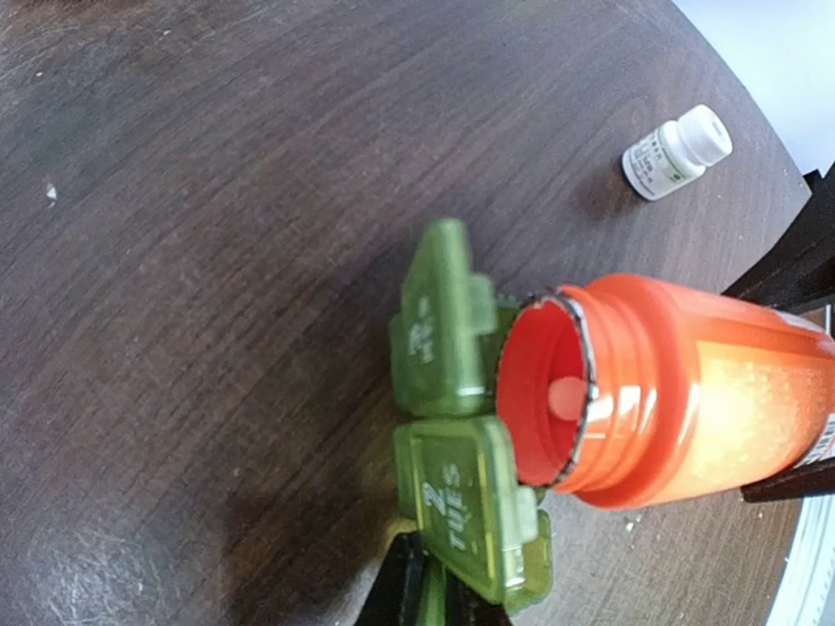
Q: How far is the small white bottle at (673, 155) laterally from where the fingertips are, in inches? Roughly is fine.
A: right by 4 in
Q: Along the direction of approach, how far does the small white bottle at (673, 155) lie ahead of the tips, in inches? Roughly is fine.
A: approximately 5 in
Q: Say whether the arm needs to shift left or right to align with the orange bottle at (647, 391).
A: right
